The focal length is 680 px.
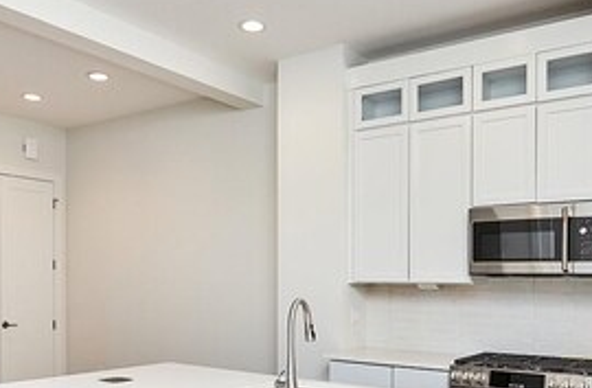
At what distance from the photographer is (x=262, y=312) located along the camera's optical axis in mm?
5078

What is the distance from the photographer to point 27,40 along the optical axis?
444cm

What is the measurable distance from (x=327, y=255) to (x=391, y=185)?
0.61 metres

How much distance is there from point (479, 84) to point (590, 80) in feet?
1.90

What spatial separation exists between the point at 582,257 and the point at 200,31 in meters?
2.53

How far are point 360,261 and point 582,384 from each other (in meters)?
1.57

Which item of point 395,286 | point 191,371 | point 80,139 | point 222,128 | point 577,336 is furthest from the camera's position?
point 80,139

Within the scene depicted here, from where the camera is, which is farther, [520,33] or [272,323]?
[272,323]

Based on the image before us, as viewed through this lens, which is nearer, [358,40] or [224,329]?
[358,40]

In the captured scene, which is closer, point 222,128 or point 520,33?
point 520,33

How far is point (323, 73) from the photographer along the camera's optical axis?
4.55m

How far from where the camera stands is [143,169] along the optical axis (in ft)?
20.0

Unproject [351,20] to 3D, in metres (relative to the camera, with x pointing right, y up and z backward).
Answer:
(0.32, 0.97, -4.09)

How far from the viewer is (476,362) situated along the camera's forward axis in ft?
11.7

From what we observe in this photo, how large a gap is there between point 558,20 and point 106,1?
2.45 m

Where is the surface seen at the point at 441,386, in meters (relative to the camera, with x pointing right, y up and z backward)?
(0.79, -1.05, -3.61)

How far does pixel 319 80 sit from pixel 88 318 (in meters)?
3.42

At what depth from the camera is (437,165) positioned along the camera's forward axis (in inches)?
160

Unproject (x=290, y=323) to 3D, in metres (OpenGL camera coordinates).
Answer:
(-0.02, -0.46, -2.34)

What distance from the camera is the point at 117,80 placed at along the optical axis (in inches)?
206

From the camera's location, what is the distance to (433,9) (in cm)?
396

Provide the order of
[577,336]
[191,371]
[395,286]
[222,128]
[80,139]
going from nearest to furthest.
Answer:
[191,371] → [577,336] → [395,286] → [222,128] → [80,139]

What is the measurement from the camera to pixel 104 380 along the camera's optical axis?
9.35 feet
